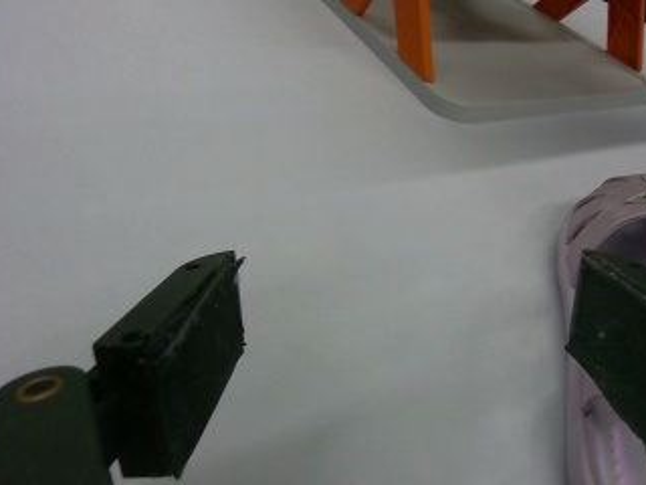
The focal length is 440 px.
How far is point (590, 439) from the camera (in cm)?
12.9
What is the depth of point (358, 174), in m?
0.227
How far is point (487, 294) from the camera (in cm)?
18.9
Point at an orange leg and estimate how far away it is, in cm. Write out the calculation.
Pixel: (632, 19)
Edge pixels: (608, 35), (642, 35)
Apparent size = 642 - 608 = 34 px
Actual size ~ 2.9 cm
Distance from the camera = focal length * actual size / apparent size = 440 * 2.9 / 34 = 37.5 cm
